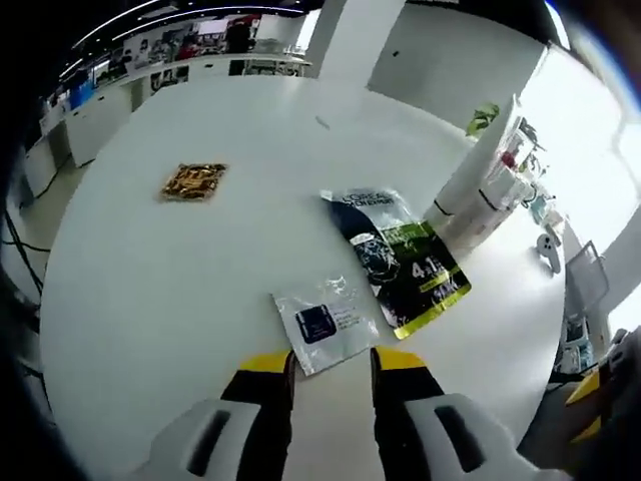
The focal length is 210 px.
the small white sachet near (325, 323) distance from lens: 13.7 cm
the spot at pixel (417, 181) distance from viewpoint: 29.0 cm
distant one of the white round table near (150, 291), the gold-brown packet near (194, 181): the gold-brown packet
